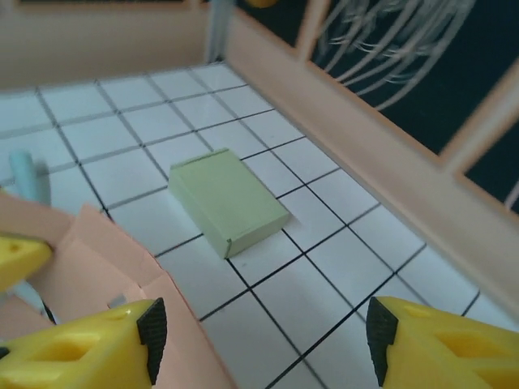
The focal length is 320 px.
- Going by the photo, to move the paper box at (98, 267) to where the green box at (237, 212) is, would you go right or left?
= right
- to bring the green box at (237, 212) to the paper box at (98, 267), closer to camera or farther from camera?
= closer
